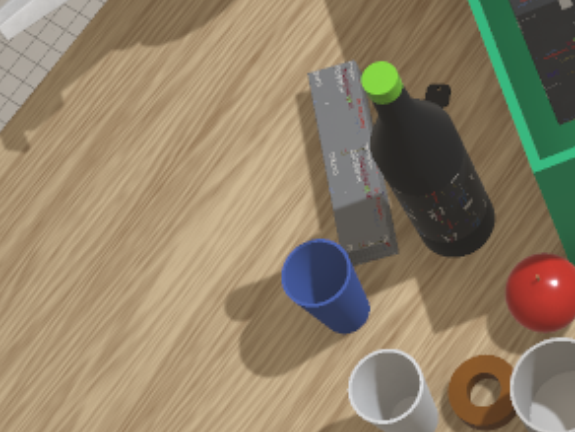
Q: Find how much deeper pixel (384,44) is than the bottle at pixel (428,166) in this image.
a) 0.56 meters
b) 0.29 meters
A: b
Q: Estimate how far the bottle at pixel (428,166) lies from the cup at pixel (392,393) in the physical scene.
a) 1.01 meters
b) 0.23 meters
c) 0.49 meters
A: b
Q: From this vantage point, how far off is the cup at pixel (392,393)?
a) 1.50 meters
b) 7.15 meters
c) 0.69 meters
d) 3.28 meters
A: a
Q: Depth of pixel (428,208) from the viewer?
a) 0.17 meters
b) 0.71 meters
c) 0.35 meters
d) 1.46 meters
A: d
Q: What distance separates pixel (298,263) from the camera?
a) 1.51 meters
b) 15.36 meters
c) 7.09 meters
d) 3.28 meters
A: a
Q: From this vantage point, how far off is pixel (343,178)?
a) 1.59 meters
b) 2.46 meters
c) 0.67 meters
d) 1.03 meters
A: a
